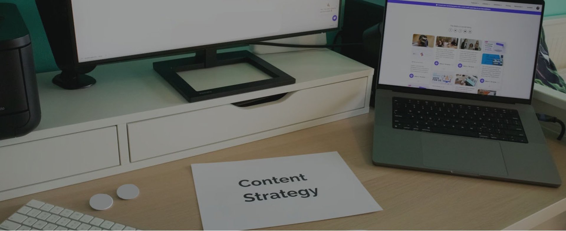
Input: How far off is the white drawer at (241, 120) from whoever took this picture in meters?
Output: I'd say 1.52 metres.
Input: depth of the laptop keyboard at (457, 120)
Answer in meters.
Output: Depth: 1.57 metres.
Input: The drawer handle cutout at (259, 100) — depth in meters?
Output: Maybe 1.60 metres.
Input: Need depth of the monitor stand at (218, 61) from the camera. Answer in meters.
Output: Roughly 1.62 metres from the viewpoint.
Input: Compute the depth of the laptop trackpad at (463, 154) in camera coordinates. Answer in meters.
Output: Roughly 1.48 metres from the viewpoint.
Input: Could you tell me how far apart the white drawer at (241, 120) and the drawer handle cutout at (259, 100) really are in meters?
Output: Close to 0.10 metres.
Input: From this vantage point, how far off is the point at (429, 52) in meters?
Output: Estimated at 1.61 metres.
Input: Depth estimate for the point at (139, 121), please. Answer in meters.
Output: About 1.40 metres.
